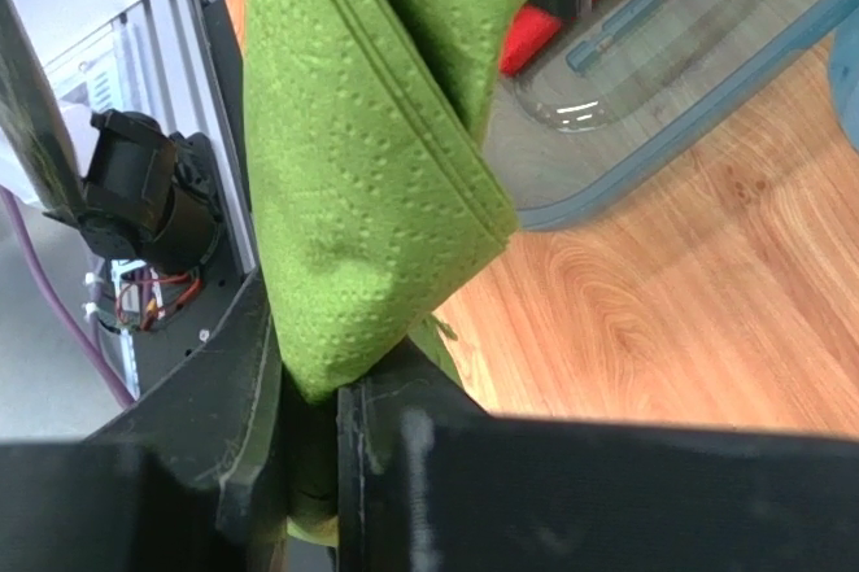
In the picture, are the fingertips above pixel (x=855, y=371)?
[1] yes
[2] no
1
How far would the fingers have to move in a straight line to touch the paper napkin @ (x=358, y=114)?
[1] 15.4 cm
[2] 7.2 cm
2
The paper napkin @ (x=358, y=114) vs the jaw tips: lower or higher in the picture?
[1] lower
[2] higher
2
